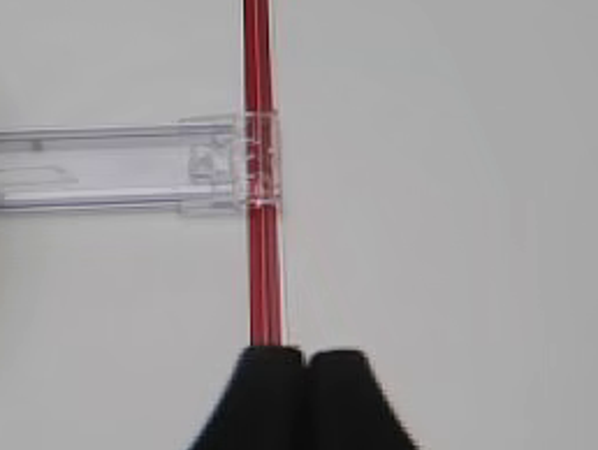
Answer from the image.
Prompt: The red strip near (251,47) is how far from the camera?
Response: about 44 centimeters

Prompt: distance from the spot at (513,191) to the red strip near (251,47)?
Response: about 12 centimeters

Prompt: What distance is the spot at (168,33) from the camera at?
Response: about 44 centimeters

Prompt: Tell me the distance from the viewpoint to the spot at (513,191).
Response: about 40 centimeters

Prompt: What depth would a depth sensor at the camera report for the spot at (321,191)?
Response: about 40 centimeters

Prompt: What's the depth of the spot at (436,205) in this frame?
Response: about 40 centimeters

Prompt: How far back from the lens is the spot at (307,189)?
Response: about 40 centimeters

